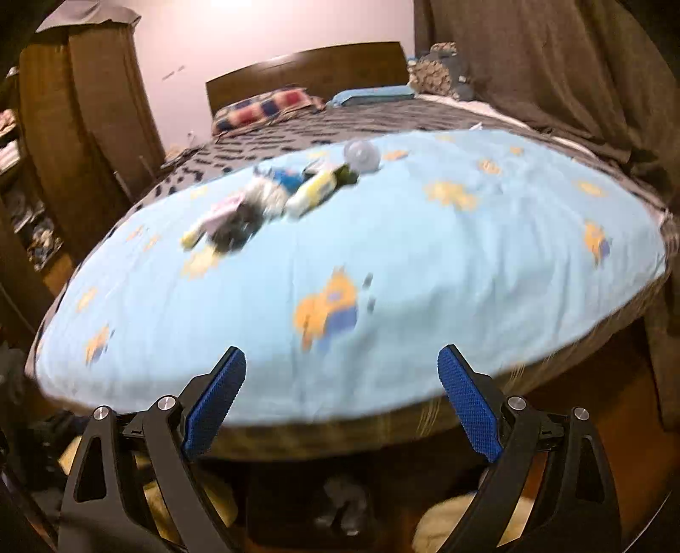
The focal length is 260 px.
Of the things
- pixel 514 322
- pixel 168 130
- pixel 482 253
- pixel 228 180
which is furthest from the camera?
pixel 168 130

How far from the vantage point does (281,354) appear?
17.3cm

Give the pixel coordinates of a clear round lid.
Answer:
(361, 155)

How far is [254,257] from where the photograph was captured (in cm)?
25.1

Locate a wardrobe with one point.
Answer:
(85, 111)

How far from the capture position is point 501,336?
0.17 m

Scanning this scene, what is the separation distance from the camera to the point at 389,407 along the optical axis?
168 mm

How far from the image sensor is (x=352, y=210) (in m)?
0.27

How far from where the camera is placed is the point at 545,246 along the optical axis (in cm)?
18.2

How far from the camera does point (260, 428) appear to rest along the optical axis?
17.7cm

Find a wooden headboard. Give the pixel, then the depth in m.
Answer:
(310, 70), 1.408 m

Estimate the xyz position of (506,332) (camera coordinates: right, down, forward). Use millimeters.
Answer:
(125, 39, 165)

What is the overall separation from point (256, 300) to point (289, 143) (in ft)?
2.15

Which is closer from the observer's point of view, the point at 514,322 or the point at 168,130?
the point at 514,322

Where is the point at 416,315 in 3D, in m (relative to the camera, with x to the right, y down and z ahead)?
(0.052, 0.023, 0.171)

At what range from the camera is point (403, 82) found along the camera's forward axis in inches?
58.59

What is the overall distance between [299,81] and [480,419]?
2.03 m

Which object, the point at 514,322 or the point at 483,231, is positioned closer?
the point at 514,322

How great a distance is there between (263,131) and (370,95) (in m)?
0.69

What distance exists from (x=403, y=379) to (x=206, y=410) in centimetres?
13.4
